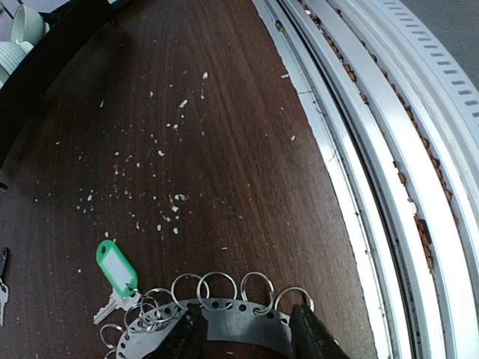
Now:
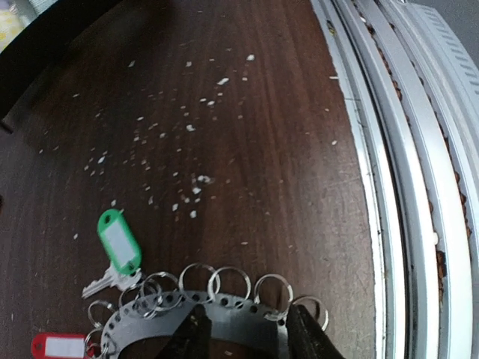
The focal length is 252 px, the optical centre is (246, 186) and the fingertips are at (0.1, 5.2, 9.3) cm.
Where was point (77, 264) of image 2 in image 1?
[85, 296]
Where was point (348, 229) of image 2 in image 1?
[319, 217]
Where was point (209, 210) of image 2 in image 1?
[189, 224]
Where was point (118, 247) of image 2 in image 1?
[116, 273]
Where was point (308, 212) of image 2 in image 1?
[278, 208]
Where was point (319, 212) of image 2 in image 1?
[288, 206]
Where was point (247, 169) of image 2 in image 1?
[216, 180]
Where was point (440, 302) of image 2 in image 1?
[431, 270]
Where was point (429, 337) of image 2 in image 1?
[428, 306]
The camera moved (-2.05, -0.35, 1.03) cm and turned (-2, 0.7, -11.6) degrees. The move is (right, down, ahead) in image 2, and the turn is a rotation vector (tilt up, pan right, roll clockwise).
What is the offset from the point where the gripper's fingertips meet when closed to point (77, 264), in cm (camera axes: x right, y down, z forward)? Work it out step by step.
Same point in image 1: (85, 296)
Lens distortion: too large to triangulate
Depth by eye ≈ 14.6 cm
Right of the camera ≈ -12.1 cm
Down from the camera ≈ 5.6 cm
From the fingertips = (right, down, depth) - fingertips = (-12.1, 5.6, 14.6) - (0.1, 5.2, 9.3) = (-12.2, 0.4, 5.3) cm
Would closing now pinch that exact spot? no
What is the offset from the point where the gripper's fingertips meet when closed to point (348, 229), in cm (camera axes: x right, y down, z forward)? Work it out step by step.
Same point in image 1: (319, 217)
Lens distortion: too large to triangulate
Depth by eye ≈ 13.5 cm
Right of the camera ≈ 5.8 cm
Down from the camera ≈ 2.5 cm
From the fingertips = (right, down, depth) - fingertips = (5.8, 2.5, 13.5) - (0.1, 5.2, 9.3) = (5.7, -2.7, 4.2) cm
Would closing now pinch that exact spot? no
